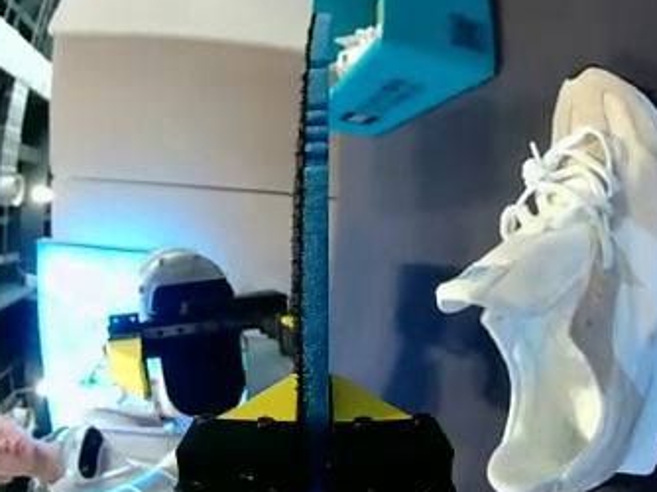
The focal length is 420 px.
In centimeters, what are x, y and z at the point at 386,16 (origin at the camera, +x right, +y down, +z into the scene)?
(5.8, -22.3, 35.8)

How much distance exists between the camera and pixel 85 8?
1.341m

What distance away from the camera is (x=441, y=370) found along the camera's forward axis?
489mm

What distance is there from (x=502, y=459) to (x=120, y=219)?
1.930m

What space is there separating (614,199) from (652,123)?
0.206 feet

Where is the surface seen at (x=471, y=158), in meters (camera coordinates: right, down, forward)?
(0.166, -0.100, 0.454)

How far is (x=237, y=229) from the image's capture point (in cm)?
193.4

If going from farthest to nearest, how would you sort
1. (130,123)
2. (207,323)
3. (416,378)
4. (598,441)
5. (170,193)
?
(170,193)
(130,123)
(416,378)
(207,323)
(598,441)

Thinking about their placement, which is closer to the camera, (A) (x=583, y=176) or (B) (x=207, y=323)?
(A) (x=583, y=176)

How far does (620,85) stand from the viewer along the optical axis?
0.673 feet

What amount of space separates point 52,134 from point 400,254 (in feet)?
5.816

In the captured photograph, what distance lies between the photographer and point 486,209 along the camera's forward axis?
42.6cm

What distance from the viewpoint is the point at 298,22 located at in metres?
1.605

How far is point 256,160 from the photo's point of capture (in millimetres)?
1867

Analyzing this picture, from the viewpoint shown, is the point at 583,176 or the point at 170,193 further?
the point at 170,193

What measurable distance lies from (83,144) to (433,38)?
1791 mm

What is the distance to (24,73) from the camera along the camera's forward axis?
4.629 meters

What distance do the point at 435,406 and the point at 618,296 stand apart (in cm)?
36.0

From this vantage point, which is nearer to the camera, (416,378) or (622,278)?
(622,278)

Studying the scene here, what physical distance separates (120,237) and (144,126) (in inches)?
21.06

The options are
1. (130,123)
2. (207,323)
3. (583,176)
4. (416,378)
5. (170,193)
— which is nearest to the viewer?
(583,176)

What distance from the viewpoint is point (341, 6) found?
70.1 cm

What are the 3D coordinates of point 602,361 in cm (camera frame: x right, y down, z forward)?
(13.8, 5.9, 16.9)
